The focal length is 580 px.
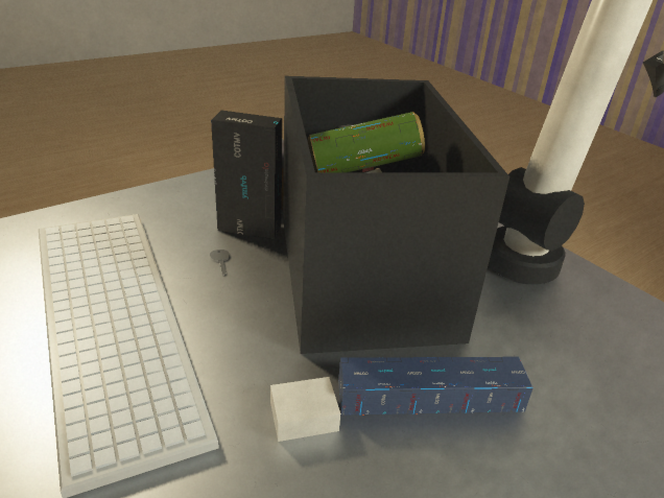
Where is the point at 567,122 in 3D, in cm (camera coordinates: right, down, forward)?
(29.2, -15.7, 70.8)

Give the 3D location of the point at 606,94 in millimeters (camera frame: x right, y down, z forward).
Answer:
(333, -188, 691)

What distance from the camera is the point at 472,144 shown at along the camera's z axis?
63.7 cm

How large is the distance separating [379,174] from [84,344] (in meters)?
0.36

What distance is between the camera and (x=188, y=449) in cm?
53.2

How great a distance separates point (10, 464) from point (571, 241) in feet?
6.35

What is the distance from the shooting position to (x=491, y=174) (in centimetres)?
56.7

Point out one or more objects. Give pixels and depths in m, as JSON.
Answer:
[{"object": "can", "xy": [368, 144], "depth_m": 0.676}, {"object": "key", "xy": [219, 258], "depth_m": 0.801}, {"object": "keyboard", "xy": [115, 357], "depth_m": 0.617}, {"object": "box", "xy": [432, 385], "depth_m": 0.577}]

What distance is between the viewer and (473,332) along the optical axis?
70.4cm

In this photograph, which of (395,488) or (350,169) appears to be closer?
(395,488)

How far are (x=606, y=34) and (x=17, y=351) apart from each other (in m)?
0.74

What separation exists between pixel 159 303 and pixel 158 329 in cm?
4.6

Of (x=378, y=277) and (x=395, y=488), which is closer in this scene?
(x=395, y=488)

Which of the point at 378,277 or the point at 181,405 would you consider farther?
the point at 378,277

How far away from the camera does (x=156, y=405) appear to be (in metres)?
0.57

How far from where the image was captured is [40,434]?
1.818 feet

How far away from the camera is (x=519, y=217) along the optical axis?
763 millimetres

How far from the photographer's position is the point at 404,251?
59.9 cm
